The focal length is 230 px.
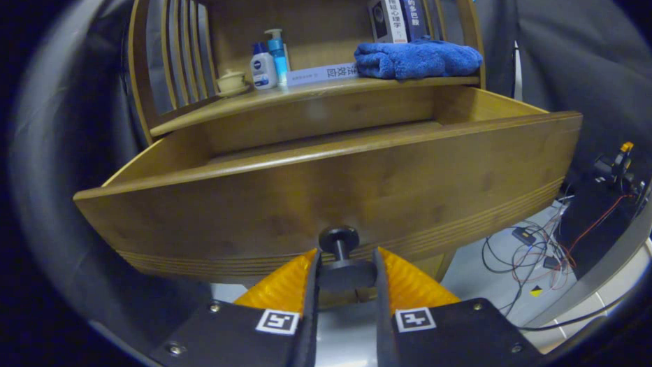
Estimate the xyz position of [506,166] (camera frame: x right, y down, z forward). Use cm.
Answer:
(14.0, -1.3, 13.8)

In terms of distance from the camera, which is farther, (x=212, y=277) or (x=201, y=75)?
(x=201, y=75)

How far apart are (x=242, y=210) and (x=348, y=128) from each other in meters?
0.345

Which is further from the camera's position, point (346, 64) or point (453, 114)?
point (346, 64)

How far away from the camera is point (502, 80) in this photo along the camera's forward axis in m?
0.672

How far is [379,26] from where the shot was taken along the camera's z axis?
0.419m

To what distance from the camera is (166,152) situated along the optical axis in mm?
279

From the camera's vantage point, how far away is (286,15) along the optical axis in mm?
455

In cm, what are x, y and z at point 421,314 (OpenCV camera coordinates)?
(3.3, 5.6, 6.5)

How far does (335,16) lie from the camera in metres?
0.467

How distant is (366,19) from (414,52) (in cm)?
40.5

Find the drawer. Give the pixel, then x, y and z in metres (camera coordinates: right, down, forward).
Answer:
(330,192), at (0.003, 0.006, 0.138)

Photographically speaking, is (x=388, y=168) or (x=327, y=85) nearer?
(x=388, y=168)

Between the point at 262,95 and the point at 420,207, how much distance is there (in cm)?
30.6

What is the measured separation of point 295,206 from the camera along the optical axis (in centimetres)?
14.2

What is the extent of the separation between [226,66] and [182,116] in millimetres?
285

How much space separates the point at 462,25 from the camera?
0.236 m

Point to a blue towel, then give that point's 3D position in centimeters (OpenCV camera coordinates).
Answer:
[418,59], at (11.7, -18.4, 23.9)

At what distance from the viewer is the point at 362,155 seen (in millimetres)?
126
